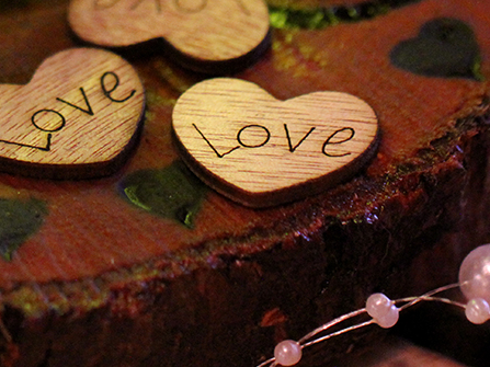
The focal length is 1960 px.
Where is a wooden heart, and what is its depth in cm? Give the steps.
Location: (273, 139)
Edges: (173, 132), (375, 148)
Size in the image = √((375 − 173)² + (148 − 132)²) = 203 px
True size ≈ 2.1 cm
Depth = focal length × true size / size in the image = 1960 × 2.1 / 203 = 20.3 cm
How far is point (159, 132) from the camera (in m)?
0.207
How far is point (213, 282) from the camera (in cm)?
19.3
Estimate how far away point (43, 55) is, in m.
0.217
